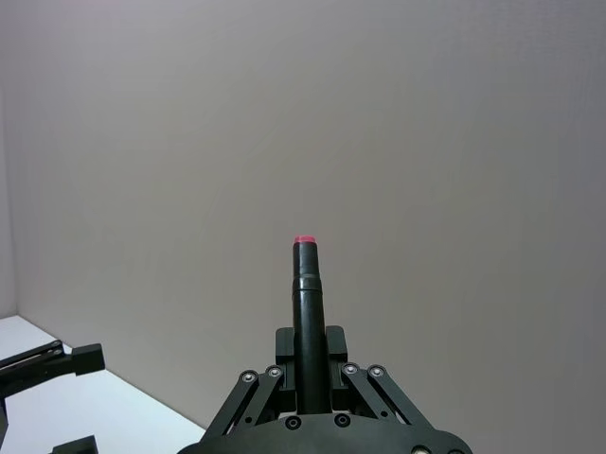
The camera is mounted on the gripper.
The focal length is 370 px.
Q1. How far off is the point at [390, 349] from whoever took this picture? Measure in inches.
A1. Its depth is about 12.1 inches.

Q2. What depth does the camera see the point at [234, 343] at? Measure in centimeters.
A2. That's 41.0 centimeters.

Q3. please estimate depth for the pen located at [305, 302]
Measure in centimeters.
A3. 15.8 centimeters from the camera.

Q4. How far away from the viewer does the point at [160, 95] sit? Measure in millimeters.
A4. The camera is 430 millimeters from the point at [160, 95].

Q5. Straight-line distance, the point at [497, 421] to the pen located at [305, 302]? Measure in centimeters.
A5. They're about 20.7 centimeters apart.

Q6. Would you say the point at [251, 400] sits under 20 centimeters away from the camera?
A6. yes

